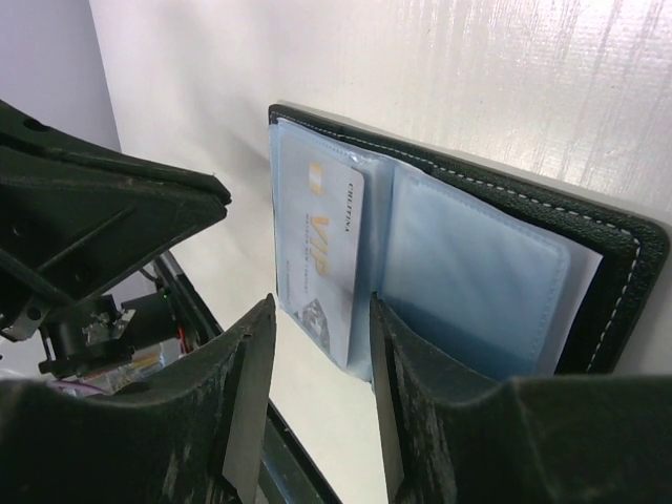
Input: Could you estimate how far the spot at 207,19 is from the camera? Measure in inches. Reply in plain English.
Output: In camera coordinates, the spot at 207,19 has a depth of 8.9 in.
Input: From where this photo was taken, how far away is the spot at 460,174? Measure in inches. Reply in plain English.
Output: From the lens, the spot at 460,174 is about 4.2 in away.
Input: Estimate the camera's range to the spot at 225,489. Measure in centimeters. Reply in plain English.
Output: The z-distance from the camera to the spot at 225,489 is 8.5 cm.
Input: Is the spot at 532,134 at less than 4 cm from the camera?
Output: No.
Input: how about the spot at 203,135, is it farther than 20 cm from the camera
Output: Yes.
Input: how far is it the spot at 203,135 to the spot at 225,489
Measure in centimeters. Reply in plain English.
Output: Going straight from the spot at 203,135 to the spot at 225,489 covers 24.8 cm.
